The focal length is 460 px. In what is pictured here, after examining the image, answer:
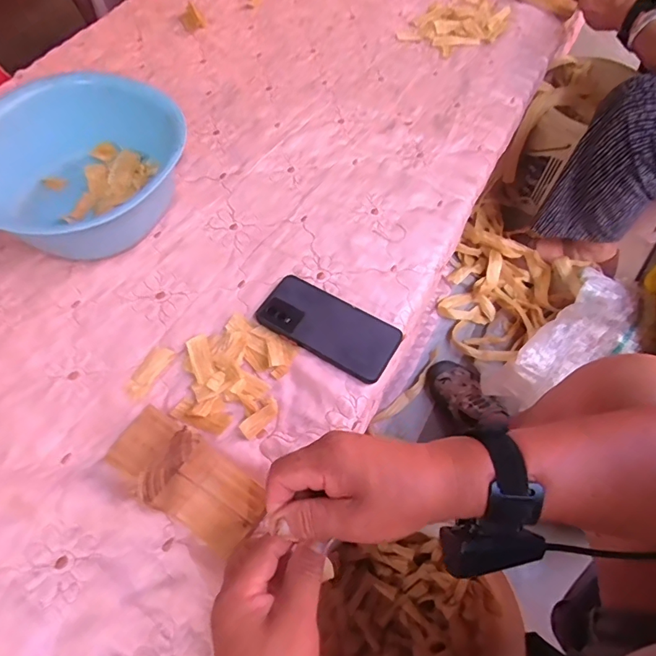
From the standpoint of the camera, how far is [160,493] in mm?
372

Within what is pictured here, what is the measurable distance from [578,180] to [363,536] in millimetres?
732

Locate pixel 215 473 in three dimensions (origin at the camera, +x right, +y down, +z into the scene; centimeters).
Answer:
(-10.8, 14.0, 44.4)

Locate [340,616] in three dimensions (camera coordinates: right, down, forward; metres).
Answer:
(0.017, 0.383, 0.613)

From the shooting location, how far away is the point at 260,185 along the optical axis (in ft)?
2.200

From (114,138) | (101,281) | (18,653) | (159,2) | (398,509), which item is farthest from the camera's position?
(159,2)

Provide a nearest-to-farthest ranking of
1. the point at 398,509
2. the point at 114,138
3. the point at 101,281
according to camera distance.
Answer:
the point at 398,509 → the point at 101,281 → the point at 114,138

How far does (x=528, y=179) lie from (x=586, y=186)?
29.1cm

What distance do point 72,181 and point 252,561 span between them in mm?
602

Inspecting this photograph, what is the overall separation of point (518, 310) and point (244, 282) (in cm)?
61.2

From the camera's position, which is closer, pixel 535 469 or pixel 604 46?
pixel 535 469

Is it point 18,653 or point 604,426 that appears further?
point 18,653

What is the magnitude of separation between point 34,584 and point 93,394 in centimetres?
18.3

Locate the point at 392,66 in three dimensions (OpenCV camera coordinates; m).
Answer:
(0.114, -0.461, 0.814)

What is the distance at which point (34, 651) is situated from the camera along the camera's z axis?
39.6 centimetres

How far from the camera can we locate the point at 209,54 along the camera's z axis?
818 millimetres

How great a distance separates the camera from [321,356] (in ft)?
1.742

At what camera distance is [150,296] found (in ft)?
1.876

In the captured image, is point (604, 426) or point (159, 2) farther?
point (159, 2)

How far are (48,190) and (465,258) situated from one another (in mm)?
815

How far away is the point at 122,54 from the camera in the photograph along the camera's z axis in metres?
0.813

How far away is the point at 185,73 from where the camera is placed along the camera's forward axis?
2.589 ft

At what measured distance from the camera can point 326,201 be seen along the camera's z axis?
656mm
